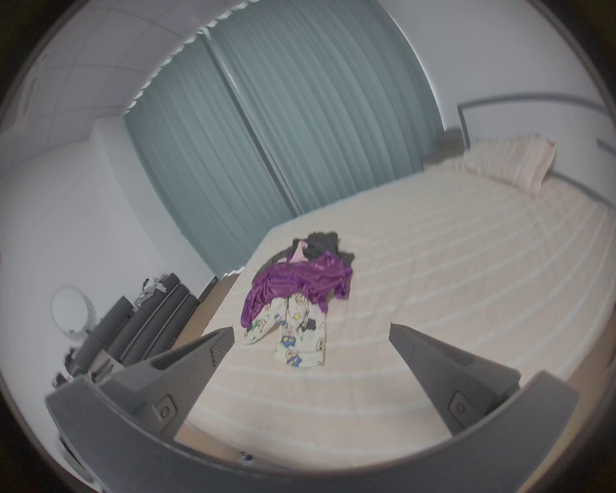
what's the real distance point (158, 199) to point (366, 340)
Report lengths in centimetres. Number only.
262.2
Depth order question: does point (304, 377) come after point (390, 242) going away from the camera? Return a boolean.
false
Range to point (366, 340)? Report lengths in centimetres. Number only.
33.5
